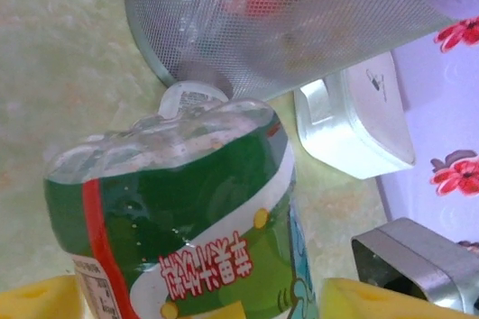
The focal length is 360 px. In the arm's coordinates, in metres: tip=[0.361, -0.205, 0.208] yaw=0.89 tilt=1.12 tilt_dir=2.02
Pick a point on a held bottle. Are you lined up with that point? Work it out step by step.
Held bottle: pixel (188, 243)
Where the gripper would land if it went straight down: (200, 272)
Error right in the image ≈ -0.015 m
Error up in the image ≈ 0.004 m
Image right, in the arm's axes = (cos(yaw), sin(yaw)) = (cos(0.89), sin(0.89)) = (0.629, 0.777)
Image up, in the arm's axes = (-sin(yaw), cos(yaw)) = (-0.777, 0.629)
Move = error right × image right + error up × image up = -0.015 × (0.629, 0.777) + 0.004 × (-0.777, 0.629) = (-0.013, -0.009) m
New position = tip + move = (0.361, -0.205) + (-0.013, -0.009) = (0.348, -0.214) m
Length of the move = √((-0.013)² + (-0.009)²) = 0.016 m
Lined up (within 0.02 m)? 0.016 < 0.02, so yes
